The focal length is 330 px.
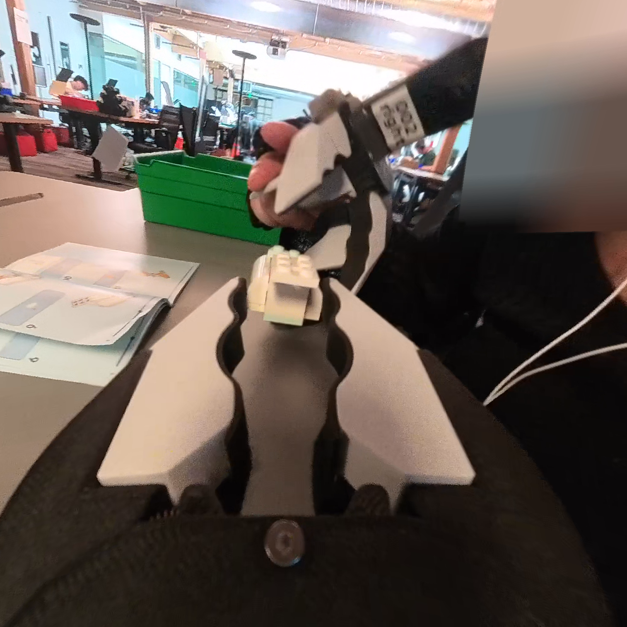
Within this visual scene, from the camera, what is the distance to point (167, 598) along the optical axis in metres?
0.043

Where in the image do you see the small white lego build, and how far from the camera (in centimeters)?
(285, 290), 12.7 centimeters

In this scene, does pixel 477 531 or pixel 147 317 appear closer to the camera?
pixel 477 531

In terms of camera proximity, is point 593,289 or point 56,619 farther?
point 593,289

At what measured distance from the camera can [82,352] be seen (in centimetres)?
23.8

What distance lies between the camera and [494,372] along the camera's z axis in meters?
0.273

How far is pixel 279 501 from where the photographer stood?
0.183 metres

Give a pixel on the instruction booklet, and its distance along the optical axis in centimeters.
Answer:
[33,300], 24.0 centimeters

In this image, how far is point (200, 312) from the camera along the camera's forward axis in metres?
0.107

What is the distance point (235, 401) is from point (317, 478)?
148 mm

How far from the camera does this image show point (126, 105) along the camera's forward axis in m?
3.840

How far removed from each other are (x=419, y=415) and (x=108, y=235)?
0.527 meters

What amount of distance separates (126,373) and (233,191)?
489mm

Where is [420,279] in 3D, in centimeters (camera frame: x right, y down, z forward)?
(11.7, -3.8, 38.5)

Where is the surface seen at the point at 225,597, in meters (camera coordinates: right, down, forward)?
(-0.012, 0.038, 0.043)

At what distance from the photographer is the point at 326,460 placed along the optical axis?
8.41 inches

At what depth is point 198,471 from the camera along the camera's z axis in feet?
0.207

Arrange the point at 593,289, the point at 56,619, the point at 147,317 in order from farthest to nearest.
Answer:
the point at 147,317, the point at 593,289, the point at 56,619

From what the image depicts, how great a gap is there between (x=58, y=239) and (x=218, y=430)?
0.489m
